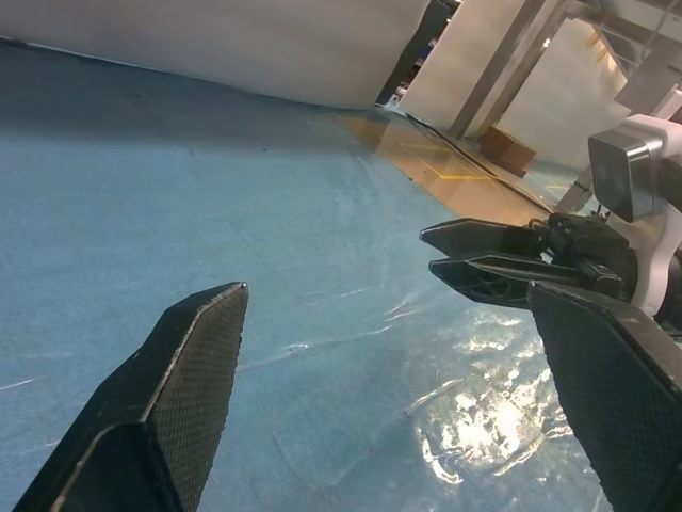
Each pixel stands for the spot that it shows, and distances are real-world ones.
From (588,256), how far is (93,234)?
0.966 ft

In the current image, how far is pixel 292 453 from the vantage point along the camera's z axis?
0.661 feet

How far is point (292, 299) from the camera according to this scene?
29.7cm

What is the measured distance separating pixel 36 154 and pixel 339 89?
58.0cm

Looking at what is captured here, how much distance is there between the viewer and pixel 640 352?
67 mm

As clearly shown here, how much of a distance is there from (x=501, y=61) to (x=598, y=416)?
3.427ft

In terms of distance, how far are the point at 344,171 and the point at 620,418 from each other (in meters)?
0.51

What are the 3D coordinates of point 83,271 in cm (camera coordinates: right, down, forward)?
(-15.0, 0.7, 23.9)

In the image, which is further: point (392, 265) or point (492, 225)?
point (392, 265)

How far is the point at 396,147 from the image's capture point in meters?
0.78

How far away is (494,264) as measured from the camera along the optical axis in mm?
217

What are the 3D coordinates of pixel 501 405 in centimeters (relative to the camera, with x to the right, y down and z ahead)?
(11.1, 10.3, 29.6)

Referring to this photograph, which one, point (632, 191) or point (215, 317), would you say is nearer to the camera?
point (215, 317)

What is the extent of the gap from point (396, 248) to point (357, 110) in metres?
0.54

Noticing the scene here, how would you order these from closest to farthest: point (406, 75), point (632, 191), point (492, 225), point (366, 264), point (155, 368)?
1. point (155, 368)
2. point (632, 191)
3. point (492, 225)
4. point (366, 264)
5. point (406, 75)

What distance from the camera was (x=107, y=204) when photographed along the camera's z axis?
0.975 feet

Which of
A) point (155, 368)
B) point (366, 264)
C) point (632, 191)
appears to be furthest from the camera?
point (366, 264)

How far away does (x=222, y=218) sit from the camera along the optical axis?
1.130 ft

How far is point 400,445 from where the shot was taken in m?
0.23

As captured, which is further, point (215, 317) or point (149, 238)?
point (149, 238)

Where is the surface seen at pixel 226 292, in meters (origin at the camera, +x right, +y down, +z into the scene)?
(-0.026, 0.007, 0.094)

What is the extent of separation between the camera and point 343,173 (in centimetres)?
54.3

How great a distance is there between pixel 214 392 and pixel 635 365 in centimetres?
7.5
